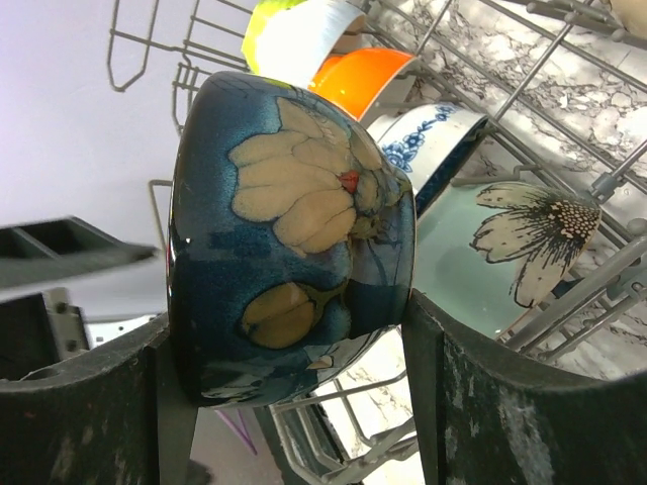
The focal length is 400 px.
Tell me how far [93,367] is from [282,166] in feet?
0.20

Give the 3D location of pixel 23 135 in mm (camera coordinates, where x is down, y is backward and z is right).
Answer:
(-162, -578, -447)

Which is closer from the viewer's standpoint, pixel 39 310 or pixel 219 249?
pixel 219 249

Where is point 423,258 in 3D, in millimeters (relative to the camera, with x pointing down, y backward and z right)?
(7, -207, 50)

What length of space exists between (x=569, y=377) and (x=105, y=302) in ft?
3.00

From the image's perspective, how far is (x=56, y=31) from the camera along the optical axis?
0.52m

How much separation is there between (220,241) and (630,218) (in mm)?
264

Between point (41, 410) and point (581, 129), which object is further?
point (581, 129)

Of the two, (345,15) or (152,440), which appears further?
(345,15)

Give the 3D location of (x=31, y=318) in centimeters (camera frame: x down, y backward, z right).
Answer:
(3.6, -19.3, -14.6)

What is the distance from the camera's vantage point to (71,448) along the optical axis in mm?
60

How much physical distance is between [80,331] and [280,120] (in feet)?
0.56

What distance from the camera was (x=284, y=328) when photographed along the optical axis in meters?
0.10

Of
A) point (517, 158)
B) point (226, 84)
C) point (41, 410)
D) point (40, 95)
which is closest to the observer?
point (41, 410)

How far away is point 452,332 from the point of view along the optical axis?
0.10 metres

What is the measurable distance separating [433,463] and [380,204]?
70 mm

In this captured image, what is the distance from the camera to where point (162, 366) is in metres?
0.09

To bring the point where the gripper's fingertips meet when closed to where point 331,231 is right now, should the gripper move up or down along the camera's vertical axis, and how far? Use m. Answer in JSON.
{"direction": "up", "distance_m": 0.023}

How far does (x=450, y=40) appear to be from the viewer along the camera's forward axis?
14.25 inches

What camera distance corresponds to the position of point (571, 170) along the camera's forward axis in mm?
275

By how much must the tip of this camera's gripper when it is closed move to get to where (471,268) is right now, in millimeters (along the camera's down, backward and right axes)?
(-9, -34, 73)

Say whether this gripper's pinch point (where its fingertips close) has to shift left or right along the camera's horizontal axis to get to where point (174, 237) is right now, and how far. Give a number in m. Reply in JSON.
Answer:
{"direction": "left", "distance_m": 0.030}

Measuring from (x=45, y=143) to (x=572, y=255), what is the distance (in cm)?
70.3

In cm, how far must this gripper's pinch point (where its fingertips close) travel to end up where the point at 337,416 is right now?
36.0

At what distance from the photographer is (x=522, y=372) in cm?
7.0

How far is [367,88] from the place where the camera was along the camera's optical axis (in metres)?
0.27

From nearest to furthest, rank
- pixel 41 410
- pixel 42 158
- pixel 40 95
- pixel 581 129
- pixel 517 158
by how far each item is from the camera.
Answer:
pixel 41 410 → pixel 581 129 → pixel 517 158 → pixel 40 95 → pixel 42 158
